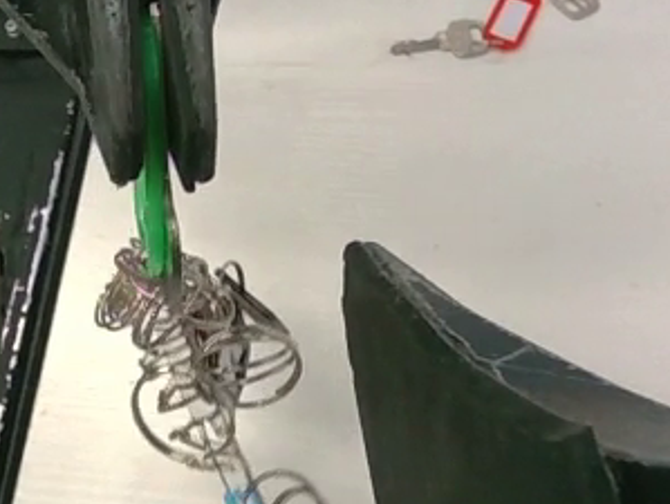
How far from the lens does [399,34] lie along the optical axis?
50.2 cm

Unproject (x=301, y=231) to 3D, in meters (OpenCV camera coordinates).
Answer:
(-0.018, -0.011, 0.456)

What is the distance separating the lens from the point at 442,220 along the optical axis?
17.93 inches

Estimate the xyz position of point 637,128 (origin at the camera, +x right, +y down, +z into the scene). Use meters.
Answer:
(0.152, -0.064, 0.472)

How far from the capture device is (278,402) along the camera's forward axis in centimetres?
42.2

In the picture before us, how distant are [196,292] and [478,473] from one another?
7.9 cm

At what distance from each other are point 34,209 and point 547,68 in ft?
0.948

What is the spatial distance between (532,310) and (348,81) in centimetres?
15.7

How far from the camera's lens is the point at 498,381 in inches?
3.64

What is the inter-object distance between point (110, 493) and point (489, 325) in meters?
0.335

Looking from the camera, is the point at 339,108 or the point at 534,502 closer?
the point at 534,502

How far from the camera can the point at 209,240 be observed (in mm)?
455

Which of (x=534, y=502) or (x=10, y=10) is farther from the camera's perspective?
(x=10, y=10)

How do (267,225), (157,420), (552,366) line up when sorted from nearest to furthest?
1. (552,366)
2. (157,420)
3. (267,225)

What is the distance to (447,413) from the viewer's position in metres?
0.098

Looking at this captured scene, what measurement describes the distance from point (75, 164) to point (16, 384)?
12.6 cm

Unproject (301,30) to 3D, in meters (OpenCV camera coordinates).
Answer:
(-0.019, -0.130, 0.506)

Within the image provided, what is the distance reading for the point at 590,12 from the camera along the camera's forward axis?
0.501m

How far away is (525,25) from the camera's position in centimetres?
49.8

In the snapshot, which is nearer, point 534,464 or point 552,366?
point 534,464

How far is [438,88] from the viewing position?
48.6 centimetres

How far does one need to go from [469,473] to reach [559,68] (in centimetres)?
42.7

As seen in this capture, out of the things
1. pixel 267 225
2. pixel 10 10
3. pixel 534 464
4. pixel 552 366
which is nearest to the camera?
pixel 534 464
